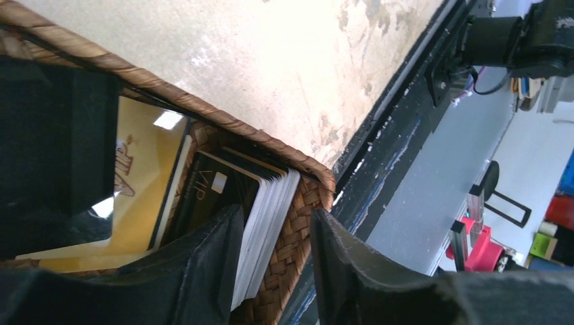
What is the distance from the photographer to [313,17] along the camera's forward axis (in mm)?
221

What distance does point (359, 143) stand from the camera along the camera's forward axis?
32.5 centimetres

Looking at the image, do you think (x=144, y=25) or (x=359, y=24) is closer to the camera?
(x=144, y=25)

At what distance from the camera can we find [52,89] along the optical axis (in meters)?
0.119

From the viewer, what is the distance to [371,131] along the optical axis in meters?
0.335

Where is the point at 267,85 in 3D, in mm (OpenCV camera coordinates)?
(-17, -56, 210)

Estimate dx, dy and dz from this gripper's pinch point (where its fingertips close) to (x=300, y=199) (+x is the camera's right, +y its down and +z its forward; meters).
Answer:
(0.013, -0.003, 0.024)

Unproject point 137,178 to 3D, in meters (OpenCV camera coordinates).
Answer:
(-0.084, 0.008, 0.160)

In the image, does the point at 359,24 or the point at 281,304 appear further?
the point at 359,24

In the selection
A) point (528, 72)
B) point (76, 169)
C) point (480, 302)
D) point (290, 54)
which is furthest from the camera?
point (528, 72)

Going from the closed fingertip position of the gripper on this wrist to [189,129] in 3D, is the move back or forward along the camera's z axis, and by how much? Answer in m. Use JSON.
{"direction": "forward", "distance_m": 0.025}

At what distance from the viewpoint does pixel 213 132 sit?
18.4 centimetres

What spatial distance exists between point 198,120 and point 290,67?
8.5 cm

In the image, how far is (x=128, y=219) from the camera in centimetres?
16.3

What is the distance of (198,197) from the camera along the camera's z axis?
0.175m

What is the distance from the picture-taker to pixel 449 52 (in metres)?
0.390

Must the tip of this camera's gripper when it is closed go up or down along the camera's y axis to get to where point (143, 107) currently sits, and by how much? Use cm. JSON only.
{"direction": "up", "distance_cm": 5.3}

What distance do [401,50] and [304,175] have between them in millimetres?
240

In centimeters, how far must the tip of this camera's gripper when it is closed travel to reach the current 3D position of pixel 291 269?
4.9

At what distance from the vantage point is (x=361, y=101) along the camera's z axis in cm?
30.2

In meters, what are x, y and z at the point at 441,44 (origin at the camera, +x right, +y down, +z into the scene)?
(0.201, -0.159, 0.386)

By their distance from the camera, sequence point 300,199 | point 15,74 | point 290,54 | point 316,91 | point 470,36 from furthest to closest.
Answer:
point 470,36, point 316,91, point 290,54, point 300,199, point 15,74

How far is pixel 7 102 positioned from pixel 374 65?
281 millimetres

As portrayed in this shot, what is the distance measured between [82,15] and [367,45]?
232 millimetres

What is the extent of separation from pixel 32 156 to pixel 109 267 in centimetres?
7.4

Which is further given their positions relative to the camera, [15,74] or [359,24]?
[359,24]

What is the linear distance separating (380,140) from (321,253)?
27.9cm
